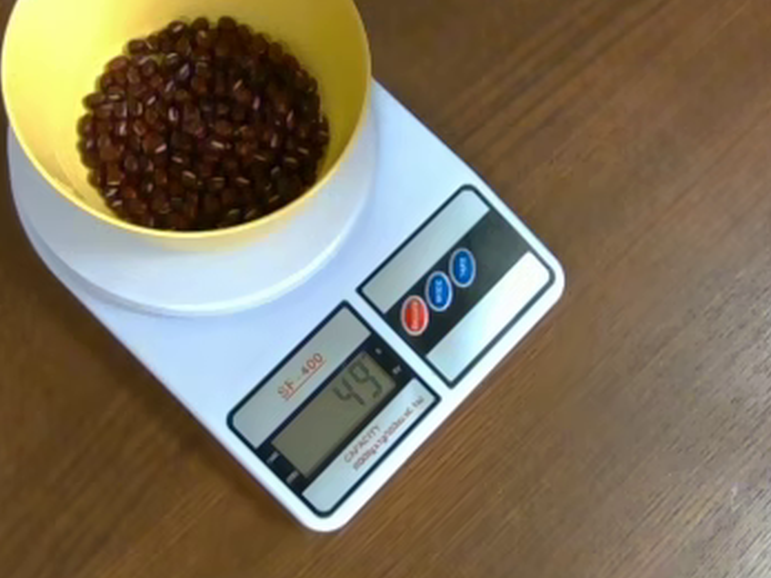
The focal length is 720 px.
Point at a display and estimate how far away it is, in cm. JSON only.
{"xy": [356, 392], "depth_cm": 28.7}
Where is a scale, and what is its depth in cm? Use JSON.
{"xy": [323, 336], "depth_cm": 28.6}
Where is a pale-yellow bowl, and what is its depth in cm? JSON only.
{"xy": [76, 21], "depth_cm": 25.4}
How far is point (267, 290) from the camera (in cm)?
27.3
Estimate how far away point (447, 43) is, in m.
0.337
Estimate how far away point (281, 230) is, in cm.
27.3
